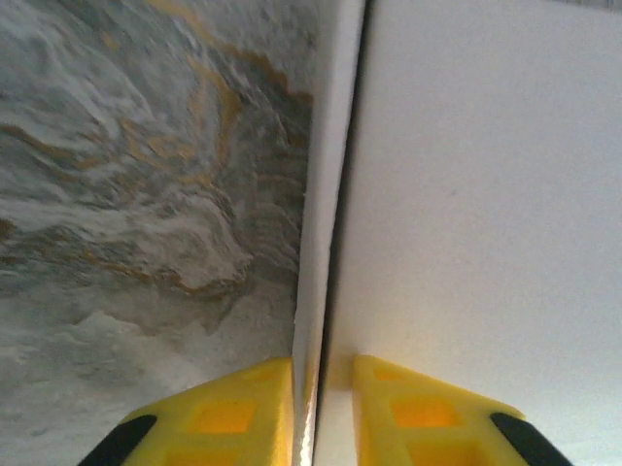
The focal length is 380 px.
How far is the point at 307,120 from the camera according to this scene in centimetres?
9.7

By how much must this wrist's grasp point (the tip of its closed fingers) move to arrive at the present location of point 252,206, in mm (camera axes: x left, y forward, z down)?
(17, 3, -42)

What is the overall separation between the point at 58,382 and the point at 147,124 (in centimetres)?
5.8

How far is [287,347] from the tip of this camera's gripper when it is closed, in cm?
2.8

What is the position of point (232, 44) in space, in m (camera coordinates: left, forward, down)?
(0.017, 0.080, -0.040)

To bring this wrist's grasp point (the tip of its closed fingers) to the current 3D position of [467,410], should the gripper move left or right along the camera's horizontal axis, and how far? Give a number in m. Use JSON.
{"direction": "right", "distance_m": 0.024}

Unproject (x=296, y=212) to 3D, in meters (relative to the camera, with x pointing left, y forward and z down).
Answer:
(0.005, 0.104, -0.006)

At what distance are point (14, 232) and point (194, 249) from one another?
34 millimetres

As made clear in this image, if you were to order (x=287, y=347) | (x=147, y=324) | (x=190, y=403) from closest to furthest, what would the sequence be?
(x=190, y=403)
(x=147, y=324)
(x=287, y=347)

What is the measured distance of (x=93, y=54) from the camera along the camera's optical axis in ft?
0.22

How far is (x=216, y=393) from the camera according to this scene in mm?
71

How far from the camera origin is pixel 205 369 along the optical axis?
10.2cm

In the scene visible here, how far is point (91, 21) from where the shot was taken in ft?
0.21

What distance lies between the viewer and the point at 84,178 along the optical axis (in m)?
0.07

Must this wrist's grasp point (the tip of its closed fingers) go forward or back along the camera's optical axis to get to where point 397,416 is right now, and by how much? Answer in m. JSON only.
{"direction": "back", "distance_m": 0.024}

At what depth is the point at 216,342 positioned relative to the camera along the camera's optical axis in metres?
0.10

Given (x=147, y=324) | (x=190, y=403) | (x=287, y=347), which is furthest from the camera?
(x=287, y=347)

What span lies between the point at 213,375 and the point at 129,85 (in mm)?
75

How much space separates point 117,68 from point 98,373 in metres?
0.07

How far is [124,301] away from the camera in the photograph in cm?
8.3

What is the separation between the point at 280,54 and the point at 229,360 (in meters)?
0.08

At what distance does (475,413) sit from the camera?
0.204 feet

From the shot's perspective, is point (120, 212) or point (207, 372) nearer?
point (120, 212)

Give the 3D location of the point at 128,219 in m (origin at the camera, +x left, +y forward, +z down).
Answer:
(0.039, 0.079, -0.003)

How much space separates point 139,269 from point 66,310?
0.052ft

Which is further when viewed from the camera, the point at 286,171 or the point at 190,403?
the point at 286,171
